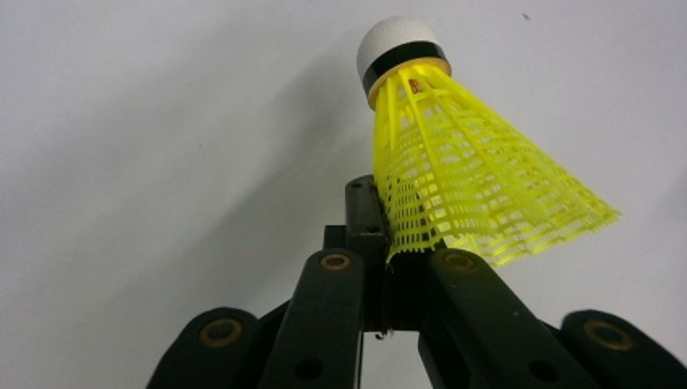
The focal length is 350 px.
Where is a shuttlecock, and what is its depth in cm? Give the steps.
Location: (452, 177)
Edges: (390, 230), (500, 117)
Span in pixels = √((500 − 390)² + (230 − 117)²) = 158 px
Physical span ≈ 4.0 cm
Depth = focal length × physical span ÷ span in pixels = 350 × 4.0 ÷ 158 = 8.9 cm
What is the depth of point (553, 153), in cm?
16.5
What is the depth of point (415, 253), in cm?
8.0
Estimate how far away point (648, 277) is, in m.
0.17
